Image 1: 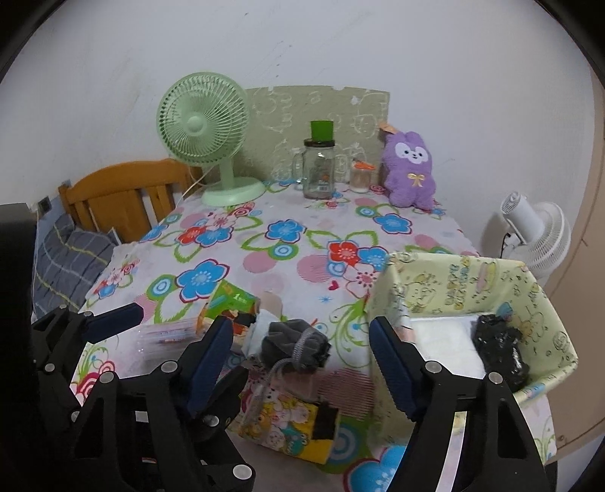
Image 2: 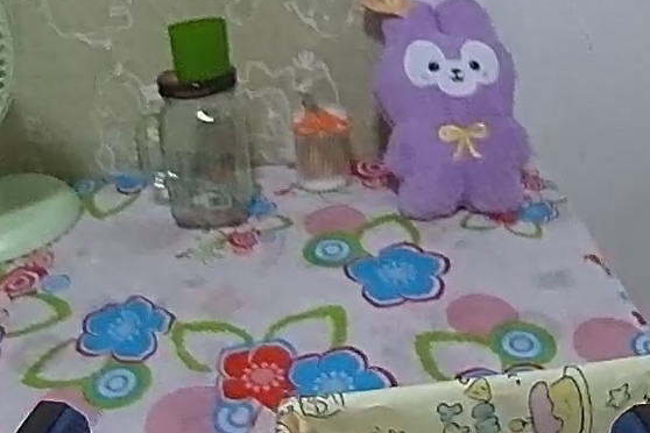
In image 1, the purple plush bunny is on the right.
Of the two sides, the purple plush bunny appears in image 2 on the right.
